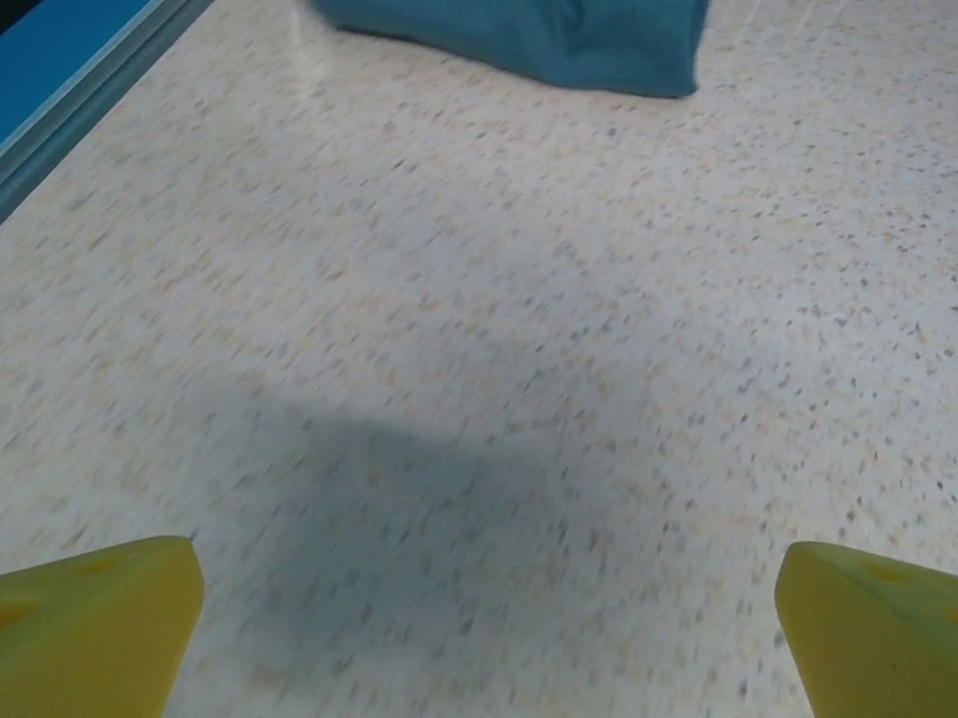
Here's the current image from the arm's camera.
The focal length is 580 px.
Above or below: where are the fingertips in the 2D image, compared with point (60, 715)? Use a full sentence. The fingertips appear above point (60, 715) in the 2D image.
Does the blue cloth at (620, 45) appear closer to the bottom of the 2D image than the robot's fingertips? No.
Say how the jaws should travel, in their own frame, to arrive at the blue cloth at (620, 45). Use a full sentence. For the jaws to reach the blue cloth, they need to travel 5.9 centimeters to the right, 8.0 centimeters up and 23.6 centimeters forward.
